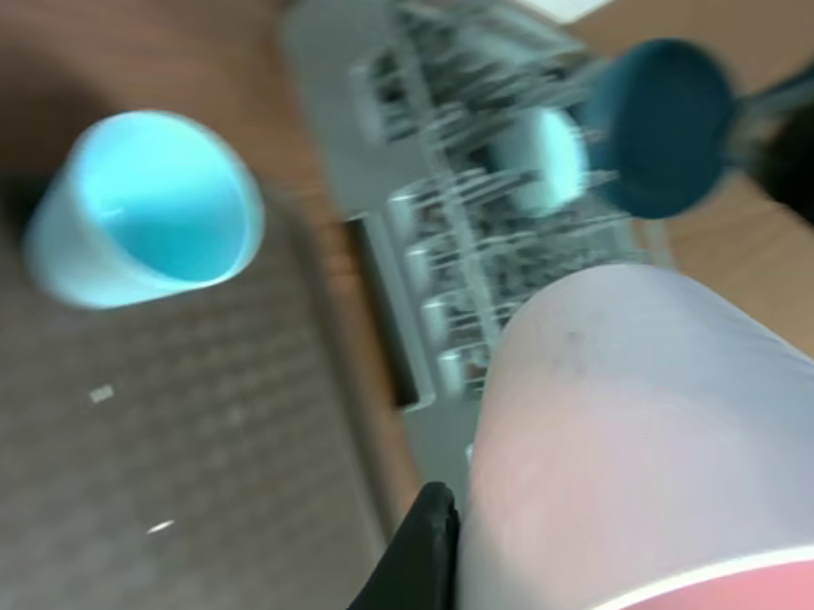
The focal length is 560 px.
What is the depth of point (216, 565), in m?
0.30
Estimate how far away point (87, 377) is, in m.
0.27
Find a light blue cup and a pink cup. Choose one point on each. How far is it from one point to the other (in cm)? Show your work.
Light blue cup: pixel (146, 225), depth ≈ 27.2 cm
Pink cup: pixel (704, 489), depth ≈ 4.8 cm
Difference across the image ≈ 18.5 cm
Depth difference = 27.2 - 4.8 = 22.4 cm
Total distance = √(difference across the image² + depth difference²) = √(18.5² + 22.4²) = 29.1 cm
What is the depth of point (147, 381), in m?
0.29
